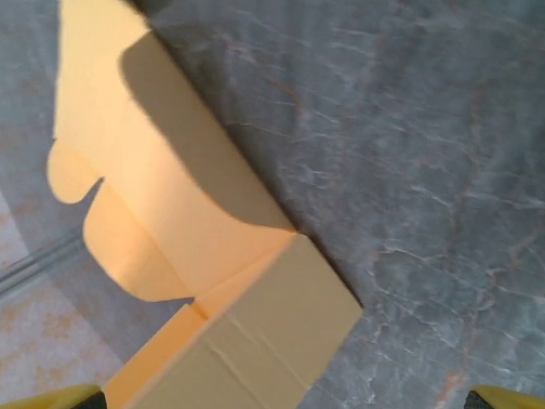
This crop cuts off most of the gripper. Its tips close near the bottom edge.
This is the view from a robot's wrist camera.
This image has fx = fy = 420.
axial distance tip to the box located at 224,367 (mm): 35
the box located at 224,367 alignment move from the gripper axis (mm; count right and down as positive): (-19, 22)
